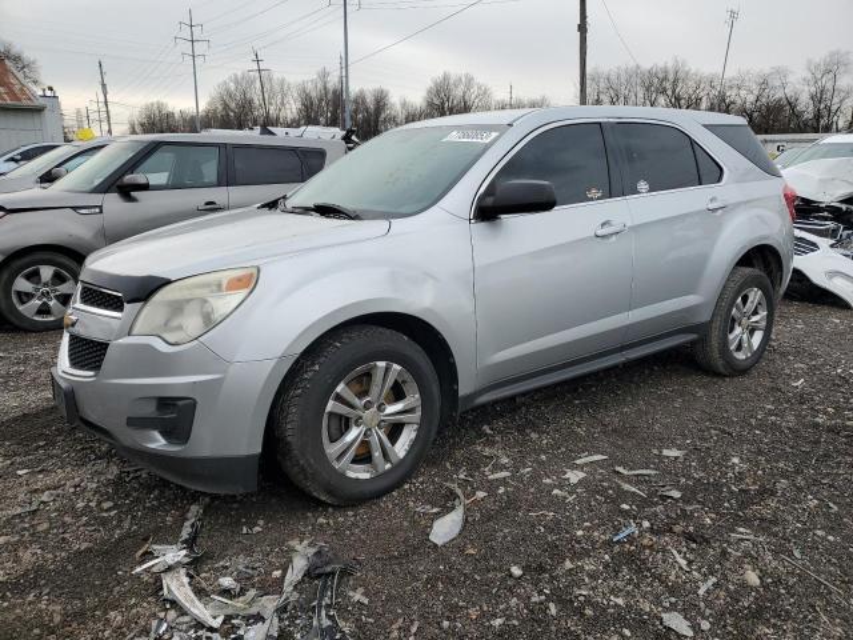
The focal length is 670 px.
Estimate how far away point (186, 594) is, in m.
2.398
